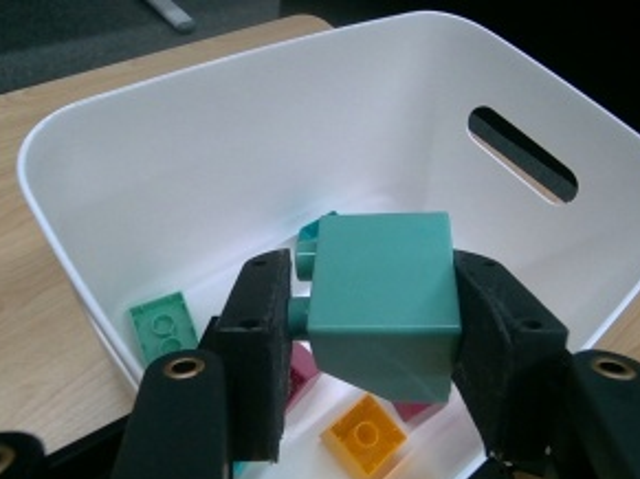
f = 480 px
Query: To touch the orange brick @ (x=363, y=436) and then the teal block @ (x=163, y=326), should the gripper travel to the right or left?
Result: left
Query: If you cropped rows off the top of the photo one at a time, which of the orange brick @ (x=363, y=436) or the teal block @ (x=163, y=326) would disappear first?
Result: the teal block
Query: In a frame centered on the orange brick @ (x=363, y=436) with image x pointing right, is the x coordinate of the teal block @ (x=163, y=326) positive or negative?
Result: negative
